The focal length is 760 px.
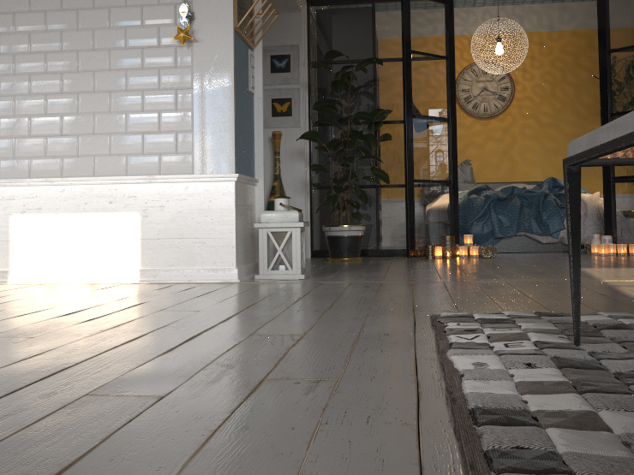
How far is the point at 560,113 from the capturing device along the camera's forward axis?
30.2 ft

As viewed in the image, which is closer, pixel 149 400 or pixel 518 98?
pixel 149 400

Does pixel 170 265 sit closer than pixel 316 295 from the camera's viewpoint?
No

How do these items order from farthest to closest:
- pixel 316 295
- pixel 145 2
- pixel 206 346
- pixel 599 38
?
pixel 599 38
pixel 145 2
pixel 316 295
pixel 206 346

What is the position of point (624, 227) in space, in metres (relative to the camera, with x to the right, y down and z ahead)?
(2.62, -0.09, 6.49)

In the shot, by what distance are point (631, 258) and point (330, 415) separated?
5.32m

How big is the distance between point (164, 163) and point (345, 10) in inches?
131

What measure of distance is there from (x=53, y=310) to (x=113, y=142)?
59.1 inches

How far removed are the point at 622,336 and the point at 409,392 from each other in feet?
2.59

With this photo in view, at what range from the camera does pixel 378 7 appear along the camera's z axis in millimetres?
6808

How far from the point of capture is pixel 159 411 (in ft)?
4.39

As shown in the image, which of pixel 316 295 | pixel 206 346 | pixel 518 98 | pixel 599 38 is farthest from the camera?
pixel 518 98

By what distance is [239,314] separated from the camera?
2.74 m

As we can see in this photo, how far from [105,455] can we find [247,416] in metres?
0.27

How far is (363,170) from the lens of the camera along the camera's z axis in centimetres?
686

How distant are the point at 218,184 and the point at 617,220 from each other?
3925mm

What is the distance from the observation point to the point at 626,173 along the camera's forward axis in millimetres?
6451

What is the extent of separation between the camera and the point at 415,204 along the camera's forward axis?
6.43m

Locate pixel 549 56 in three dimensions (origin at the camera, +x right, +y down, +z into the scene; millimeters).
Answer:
(2860, -2222, 9204)

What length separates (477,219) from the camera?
7.13m

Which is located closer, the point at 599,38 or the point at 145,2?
the point at 145,2

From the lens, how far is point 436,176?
260 inches

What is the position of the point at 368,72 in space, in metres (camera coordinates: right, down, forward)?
(0.47, -1.51, 6.84)
